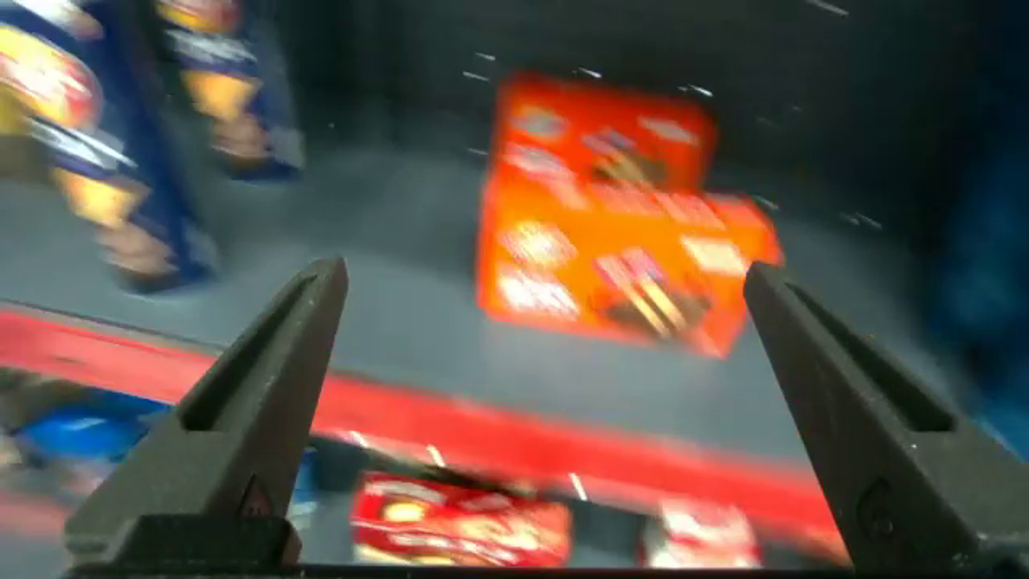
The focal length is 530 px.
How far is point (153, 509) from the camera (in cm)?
6.3
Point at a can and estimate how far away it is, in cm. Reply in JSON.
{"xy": [73, 55], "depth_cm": 26.7}
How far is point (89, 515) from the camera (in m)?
0.062
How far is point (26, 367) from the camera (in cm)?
36.8
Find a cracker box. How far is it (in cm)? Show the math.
Pixel: (426, 523)
Edge pixels: (354, 514), (570, 540)
Size in pixels = √((570 − 354)² + (540 − 514)²) = 218 px
True size ≈ 22.9 cm
Distance from the camera = focal length × true size ÷ size in pixels = 530 × 22.9 ÷ 218 = 55.7 cm
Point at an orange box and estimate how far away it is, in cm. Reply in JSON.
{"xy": [619, 251], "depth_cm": 32.8}
